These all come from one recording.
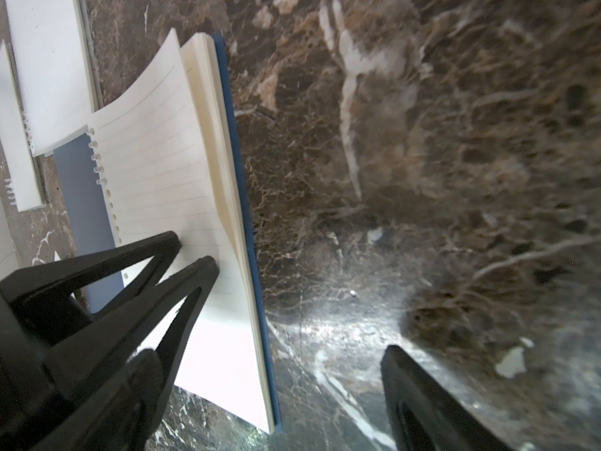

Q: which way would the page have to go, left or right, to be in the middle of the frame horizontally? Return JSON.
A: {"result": "right"}
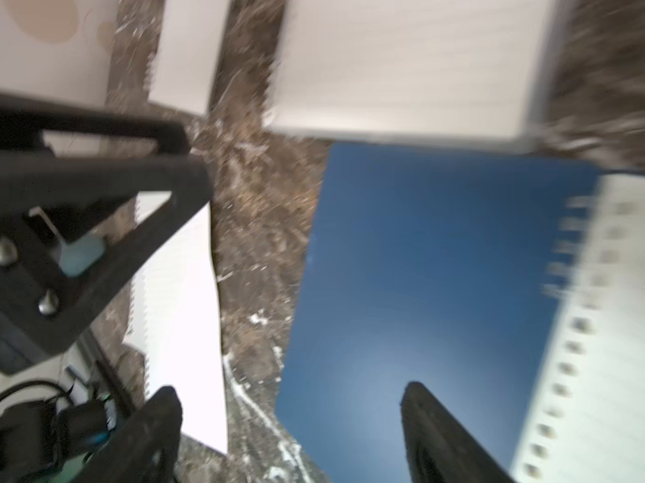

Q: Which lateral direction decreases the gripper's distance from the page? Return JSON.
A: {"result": "right"}
